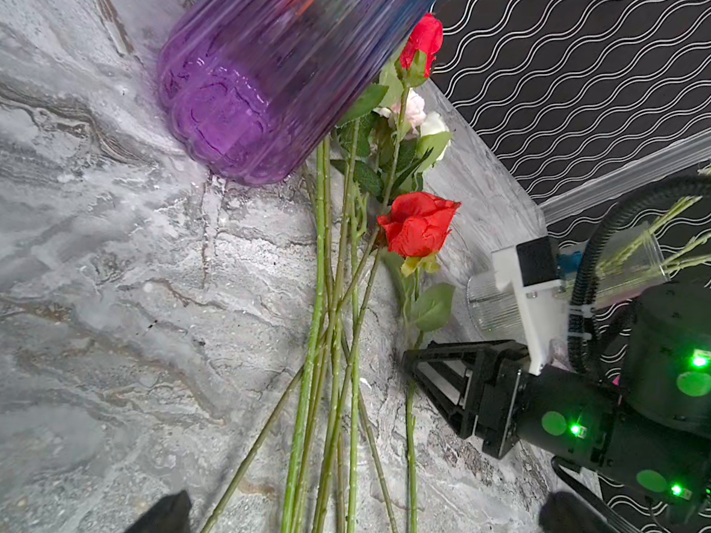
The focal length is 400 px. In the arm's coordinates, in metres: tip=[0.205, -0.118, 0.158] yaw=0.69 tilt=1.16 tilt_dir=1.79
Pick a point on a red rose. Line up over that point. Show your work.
Red rose: pixel (418, 220)
Where the gripper would land: (124, 530)
Error right in the picture ~ 0.147 m
Error up in the picture ~ 0.212 m
Picture right, in the arm's axes = (cos(yaw), sin(yaw)) = (cos(0.69), sin(0.69)) = (0.771, 0.637)
Picture up, in the arm's axes = (-sin(yaw), cos(yaw)) = (-0.637, 0.771)
Move = error right * picture right + error up * picture up = 0.147 * (0.771, 0.637) + 0.212 * (-0.637, 0.771) = (-0.022, 0.257) m
New position = tip + move = (0.205, -0.118) + (-0.022, 0.257) = (0.183, 0.139) m
Distance to move = sqrt((-0.022)**2 + 0.257**2) = 0.258 m
Lined up already (within 0.02 m)? 0.258 >= 0.02, so no
